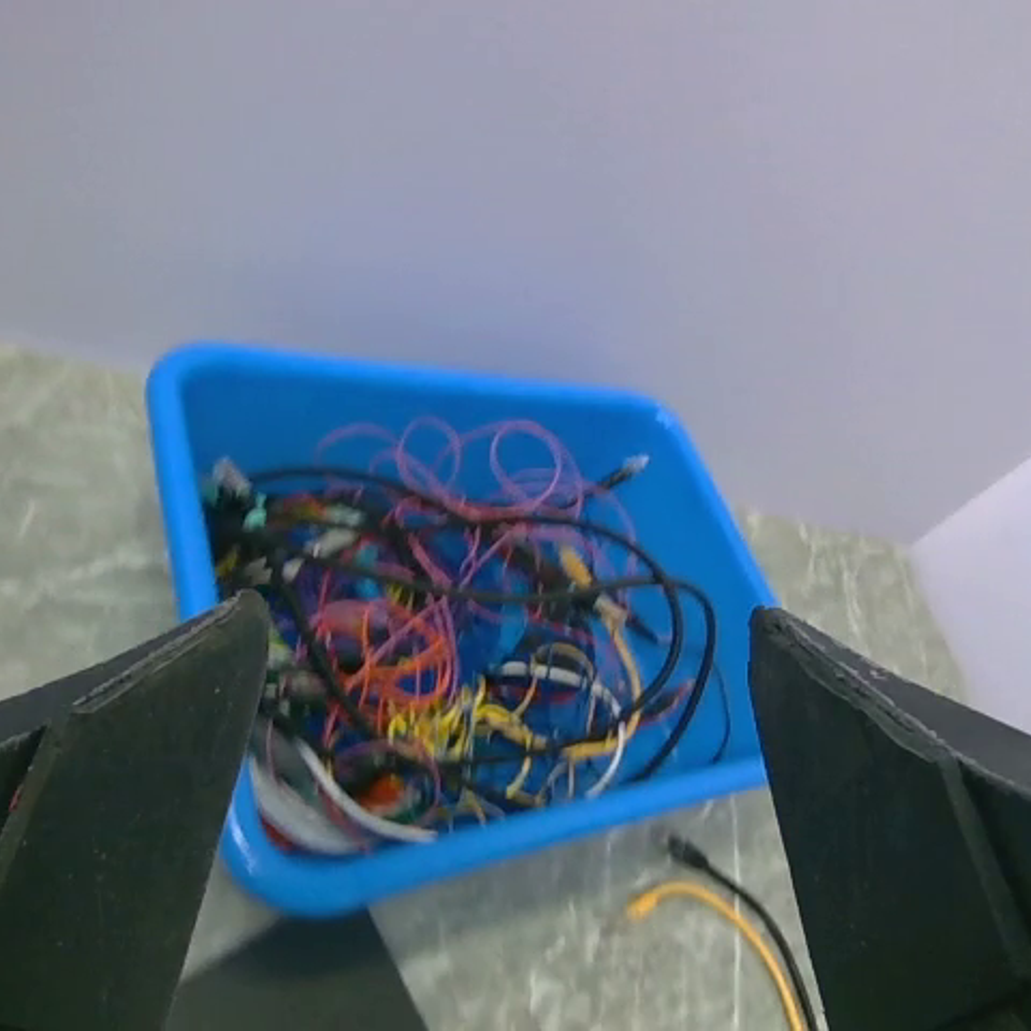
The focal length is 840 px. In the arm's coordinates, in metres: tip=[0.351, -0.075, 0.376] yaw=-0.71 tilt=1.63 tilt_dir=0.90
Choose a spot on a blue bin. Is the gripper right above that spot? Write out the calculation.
Blue bin: pixel (252, 407)
Spot straight below the gripper: (141, 1027)
Gap right in the image ≈ -0.053 m, after correcting for the viewing angle (in raw pixels, the point is right of the landing spot)
Gap up in the image ≈ 0.303 m
Image right, in the arm's axes = (cos(yaw), sin(yaw)) = (cos(-0.71), sin(-0.71)) = (0.758, -0.652)
Image up, in the arm's axes = (-sin(yaw), cos(yaw)) = (0.652, 0.758)
Move = gap right · image right + gap up · image up = -0.053 · (0.758, -0.652) + 0.303 · (0.652, 0.758) = (0.157, 0.264) m
New position = tip + move = (0.351, -0.075) + (0.157, 0.264) = (0.508, 0.189) m
Distance to move = √(0.157² + 0.264²) = 0.307 m
Lined up (within 0.02 m)? 0.307 ≥ 0.02, so no
